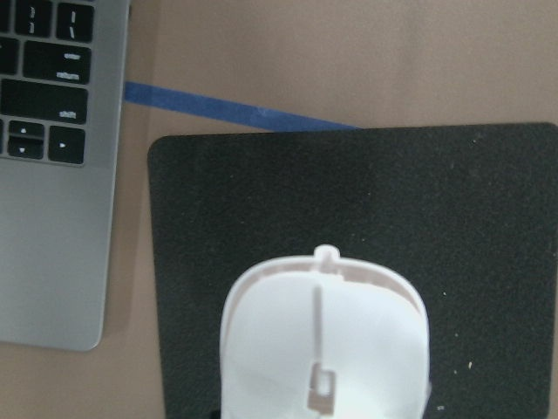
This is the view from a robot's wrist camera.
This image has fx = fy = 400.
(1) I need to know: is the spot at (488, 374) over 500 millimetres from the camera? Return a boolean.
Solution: false
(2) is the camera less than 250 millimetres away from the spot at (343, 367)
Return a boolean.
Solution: true
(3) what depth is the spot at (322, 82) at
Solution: 194 millimetres
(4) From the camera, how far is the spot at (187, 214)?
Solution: 202 millimetres
